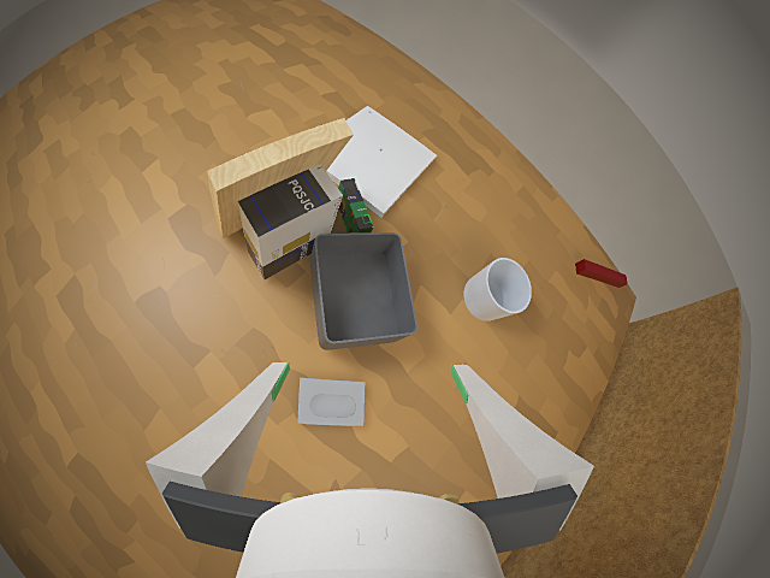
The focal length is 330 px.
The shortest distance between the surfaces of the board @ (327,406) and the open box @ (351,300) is 3.5 cm.
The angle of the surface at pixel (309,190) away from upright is 90 deg.
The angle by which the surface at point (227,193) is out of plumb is 15 deg.
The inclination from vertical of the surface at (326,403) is 90 deg.
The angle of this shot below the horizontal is 66 deg.
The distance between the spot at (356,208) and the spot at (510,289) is 24.5 cm.
